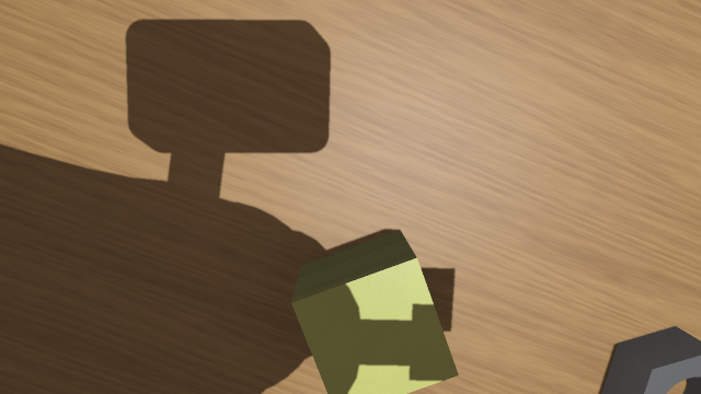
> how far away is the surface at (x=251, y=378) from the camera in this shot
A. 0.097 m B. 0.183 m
B
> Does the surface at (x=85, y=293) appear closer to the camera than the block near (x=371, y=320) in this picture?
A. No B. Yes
A
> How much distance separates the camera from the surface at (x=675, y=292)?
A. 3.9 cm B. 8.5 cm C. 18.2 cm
C
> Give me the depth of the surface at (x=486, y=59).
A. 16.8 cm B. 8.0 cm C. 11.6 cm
A
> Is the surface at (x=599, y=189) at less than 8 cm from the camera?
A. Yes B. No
B
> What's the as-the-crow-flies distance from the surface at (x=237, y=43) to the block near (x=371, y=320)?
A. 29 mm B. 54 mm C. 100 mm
C
